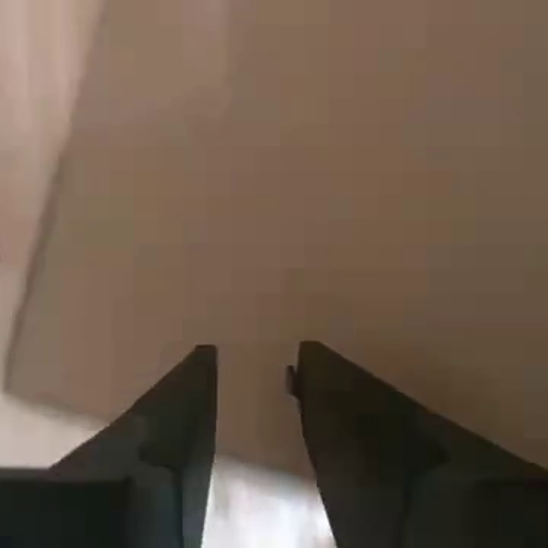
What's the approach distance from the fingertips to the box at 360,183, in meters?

0.021

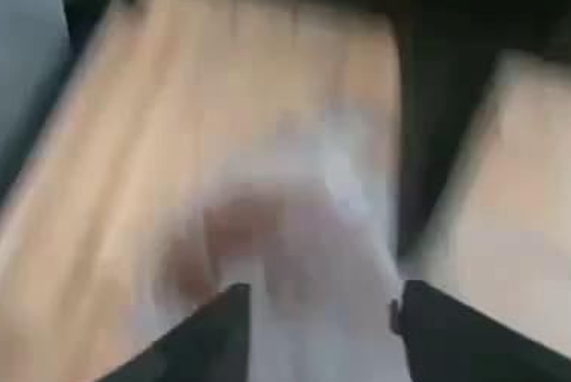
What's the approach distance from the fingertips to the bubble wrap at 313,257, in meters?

0.167

